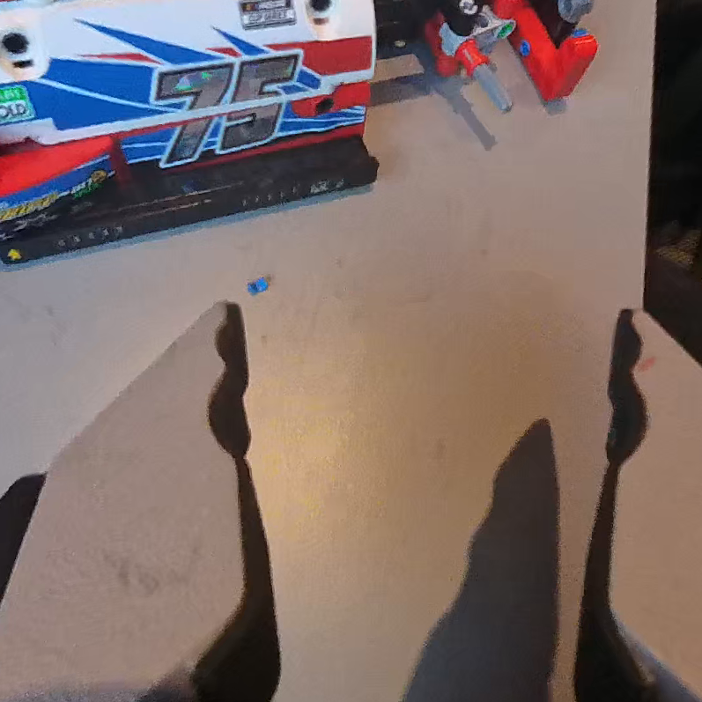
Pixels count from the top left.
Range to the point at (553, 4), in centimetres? I'd estimate 21.8 cm.
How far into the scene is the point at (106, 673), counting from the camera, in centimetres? About 6.9 cm from the camera.
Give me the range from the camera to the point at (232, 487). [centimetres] 9.0 cm, roughly.
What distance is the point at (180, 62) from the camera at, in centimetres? Depth: 16.3 cm.
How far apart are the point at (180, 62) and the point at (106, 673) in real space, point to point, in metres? It comes to 0.133 m.
